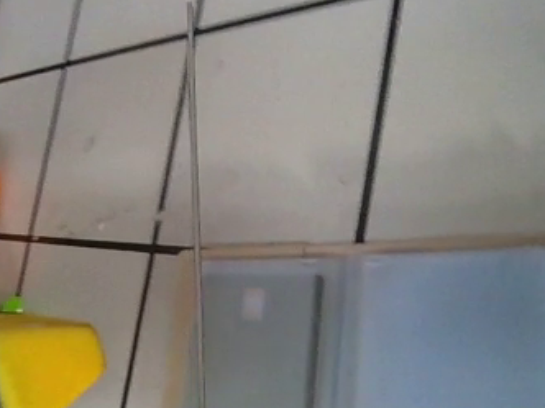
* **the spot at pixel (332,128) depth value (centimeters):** 24.1
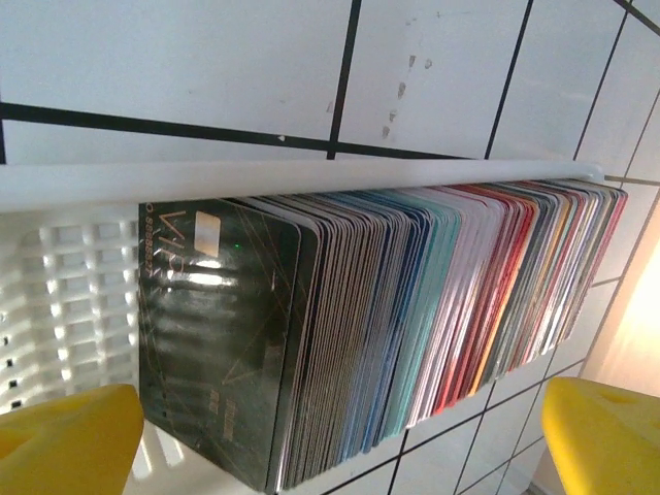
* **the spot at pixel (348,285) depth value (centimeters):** 10.2
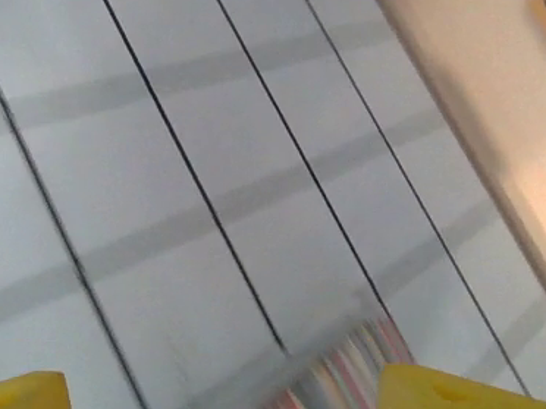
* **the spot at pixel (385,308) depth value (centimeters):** 43.5
